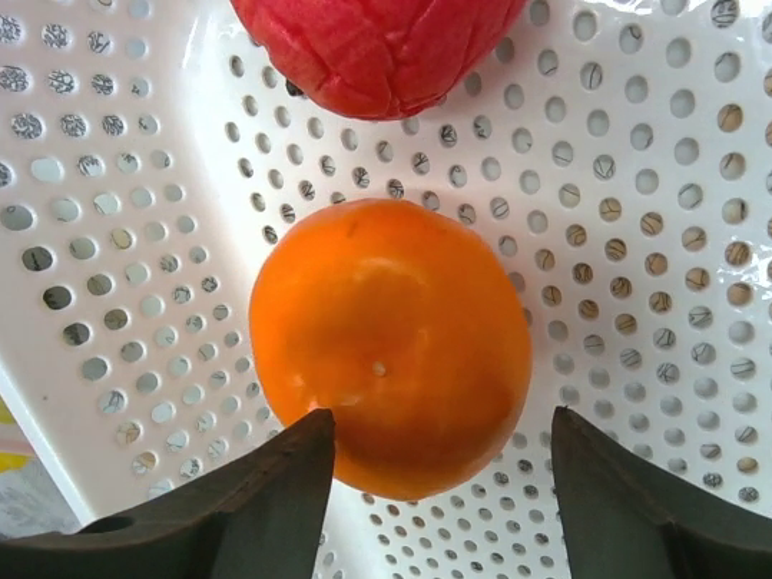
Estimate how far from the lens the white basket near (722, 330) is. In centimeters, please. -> Roughly 16.5 cm.
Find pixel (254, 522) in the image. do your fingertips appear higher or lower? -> Higher.
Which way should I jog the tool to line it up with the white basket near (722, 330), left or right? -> Right.
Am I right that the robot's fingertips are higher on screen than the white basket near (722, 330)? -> No.
